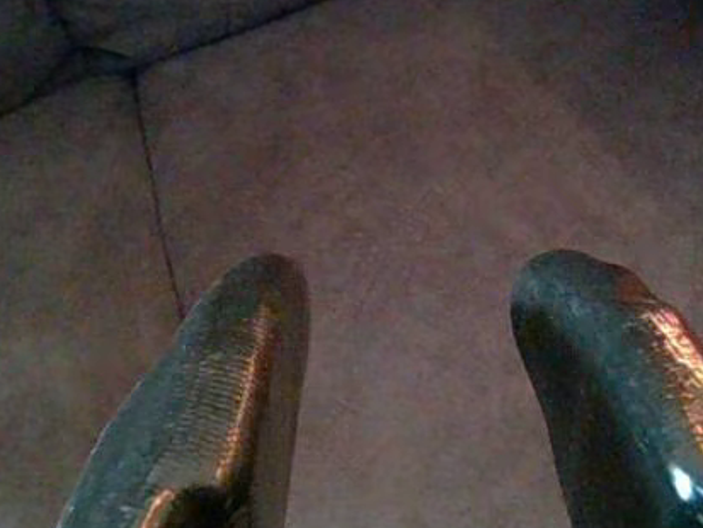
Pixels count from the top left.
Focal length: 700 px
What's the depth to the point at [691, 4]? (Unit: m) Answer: around 0.375 m
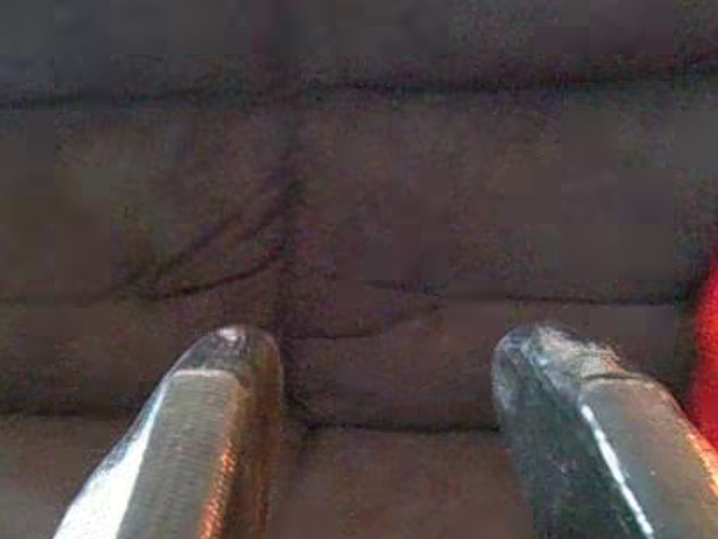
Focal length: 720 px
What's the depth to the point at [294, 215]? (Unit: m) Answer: around 0.650 m
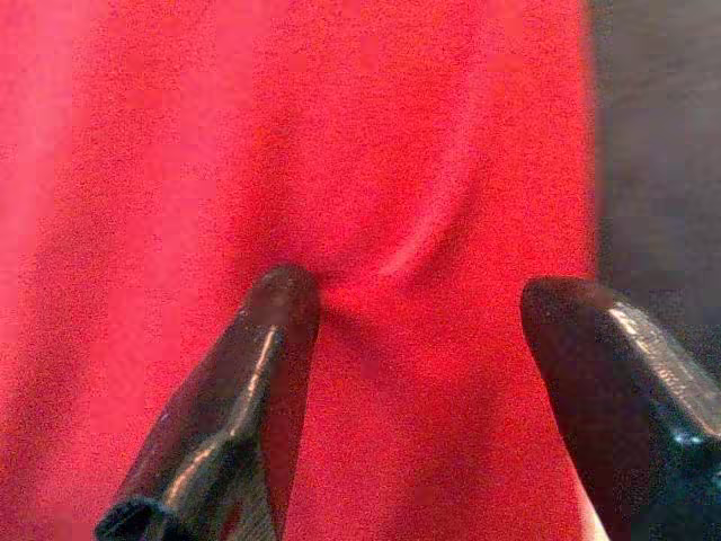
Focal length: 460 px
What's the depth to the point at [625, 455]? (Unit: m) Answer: around 0.064 m
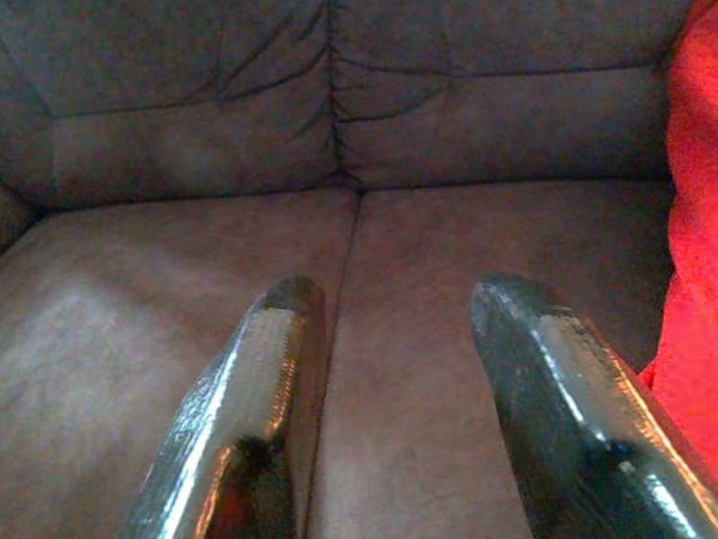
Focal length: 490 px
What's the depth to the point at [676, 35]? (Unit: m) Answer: around 0.472 m
